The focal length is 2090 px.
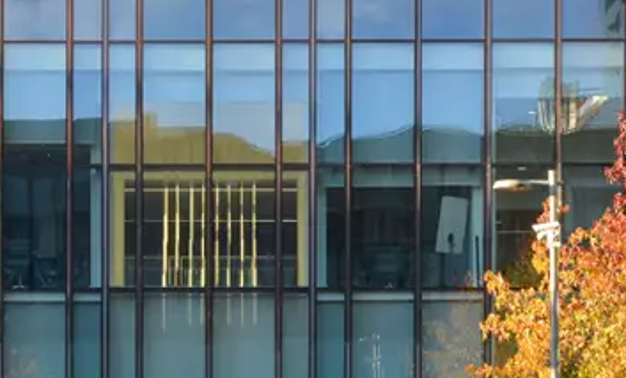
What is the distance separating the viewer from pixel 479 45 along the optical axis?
40.4 m

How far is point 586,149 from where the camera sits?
40.1 m

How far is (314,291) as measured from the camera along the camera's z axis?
132 feet

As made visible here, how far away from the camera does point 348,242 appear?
40.2 meters

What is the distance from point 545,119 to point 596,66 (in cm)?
144

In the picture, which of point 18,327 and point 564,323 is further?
point 18,327

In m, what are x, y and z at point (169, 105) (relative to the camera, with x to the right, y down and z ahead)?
(-2.78, -1.62, 40.39)

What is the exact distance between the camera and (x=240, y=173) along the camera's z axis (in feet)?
132

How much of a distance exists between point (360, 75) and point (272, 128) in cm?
200

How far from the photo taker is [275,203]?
40411mm

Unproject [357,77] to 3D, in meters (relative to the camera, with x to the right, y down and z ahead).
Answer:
(0.86, -2.16, 40.45)

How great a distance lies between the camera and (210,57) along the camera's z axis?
40.5m

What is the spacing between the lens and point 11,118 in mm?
40169

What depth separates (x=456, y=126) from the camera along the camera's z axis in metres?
40.3

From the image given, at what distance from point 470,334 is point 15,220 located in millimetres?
9014

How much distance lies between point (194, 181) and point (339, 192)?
2823 mm

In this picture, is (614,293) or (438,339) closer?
(614,293)

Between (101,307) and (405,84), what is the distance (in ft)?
23.8

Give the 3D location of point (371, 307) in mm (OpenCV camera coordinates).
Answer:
(1123, 2283, 40108)

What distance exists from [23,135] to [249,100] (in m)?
4.41
